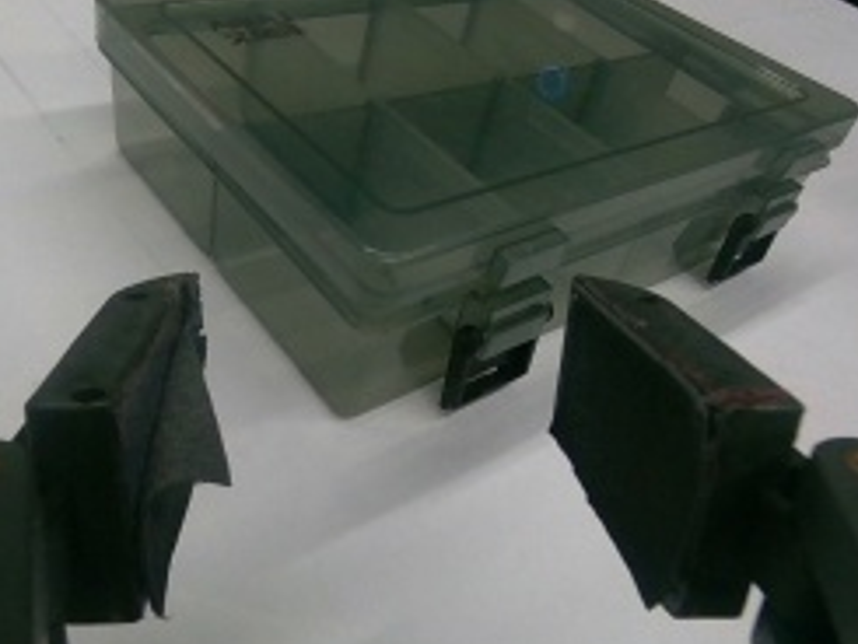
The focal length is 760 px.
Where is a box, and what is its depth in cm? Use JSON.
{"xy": [407, 166], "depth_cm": 16.8}
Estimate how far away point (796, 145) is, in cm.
22.3
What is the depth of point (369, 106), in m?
0.197
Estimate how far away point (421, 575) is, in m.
0.156
